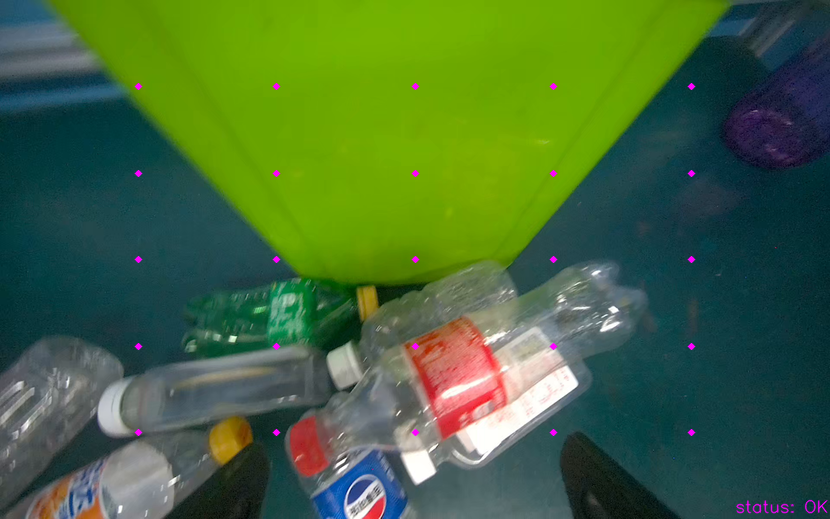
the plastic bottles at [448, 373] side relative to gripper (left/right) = right
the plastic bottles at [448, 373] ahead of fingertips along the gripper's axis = 6.4 cm
